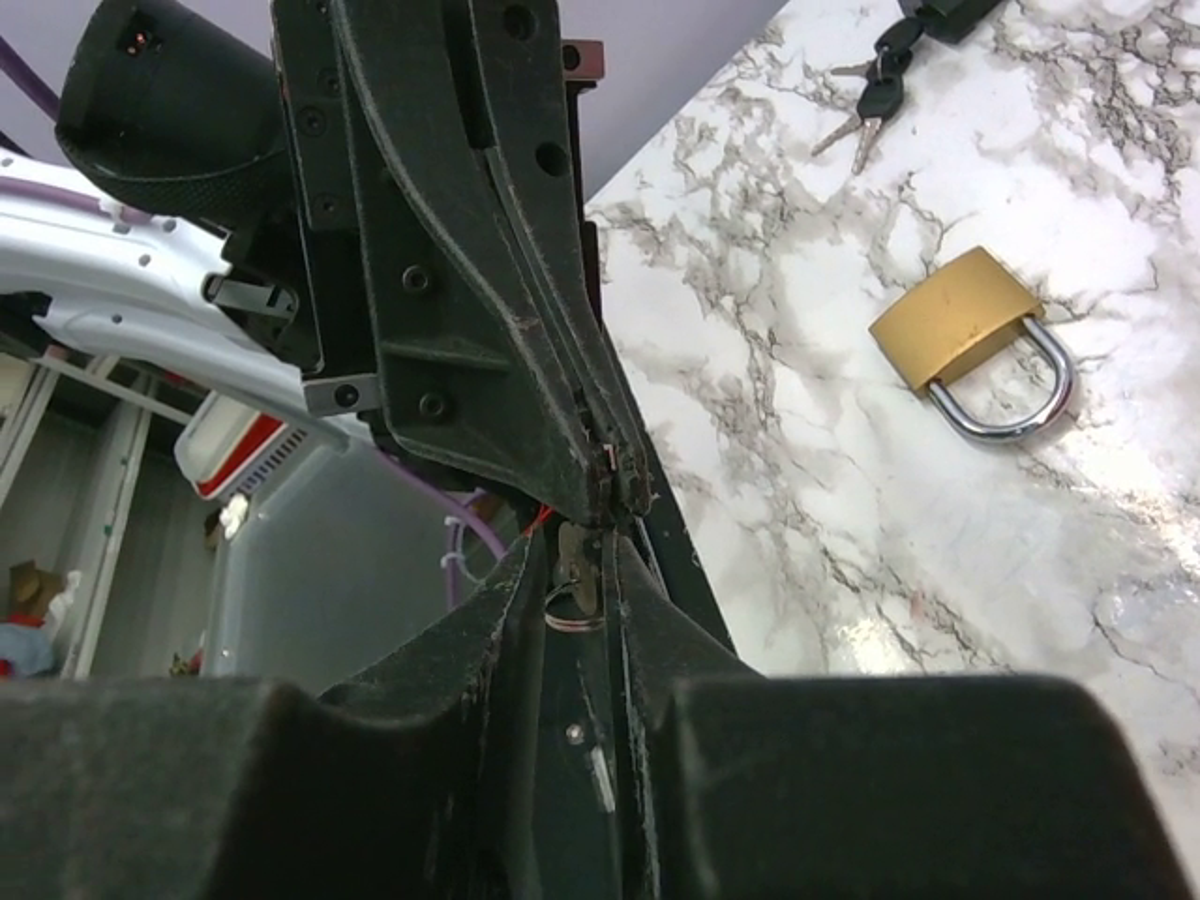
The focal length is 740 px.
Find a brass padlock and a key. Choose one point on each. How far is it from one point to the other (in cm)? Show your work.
Brass padlock: at (968, 310), depth ≈ 35.0 cm
Key: at (882, 102), depth ≈ 45.5 cm
Difference across the image ≈ 15.0 cm
Depth difference = 45.5 − 35.0 = 10.5 cm
Straight-line distance = √(difference across the image² + depth difference²) = √(15.0² + 10.5²) = 18.3 cm
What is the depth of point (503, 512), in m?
0.550
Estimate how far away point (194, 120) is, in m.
0.212
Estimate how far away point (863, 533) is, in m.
0.361
